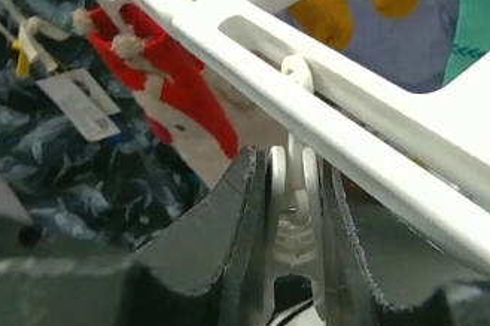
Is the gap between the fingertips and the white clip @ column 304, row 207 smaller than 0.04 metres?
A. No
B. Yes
B. Yes

